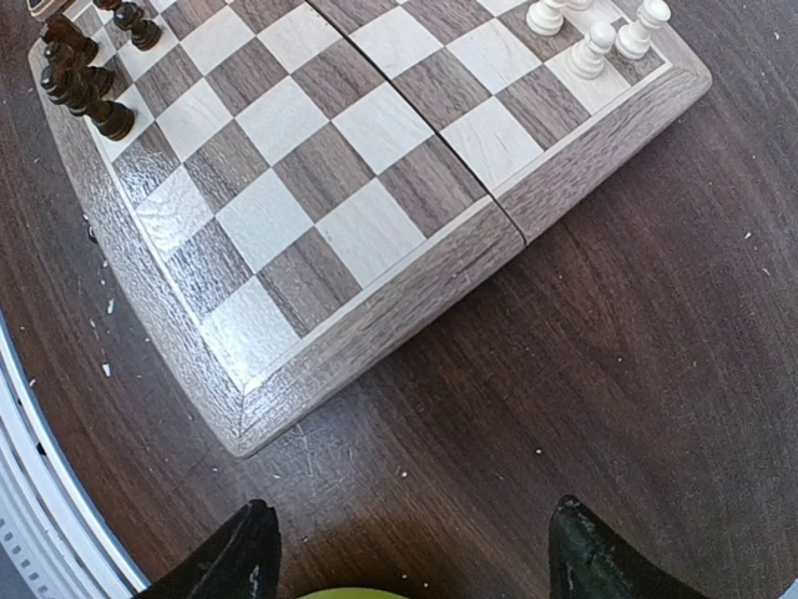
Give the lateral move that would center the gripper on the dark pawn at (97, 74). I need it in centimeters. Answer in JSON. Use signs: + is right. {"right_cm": -15.4}
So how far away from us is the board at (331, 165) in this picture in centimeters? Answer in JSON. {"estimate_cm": 15.5}
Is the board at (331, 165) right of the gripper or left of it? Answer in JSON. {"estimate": "left"}
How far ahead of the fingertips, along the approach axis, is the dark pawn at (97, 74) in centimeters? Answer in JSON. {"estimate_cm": 11.8}
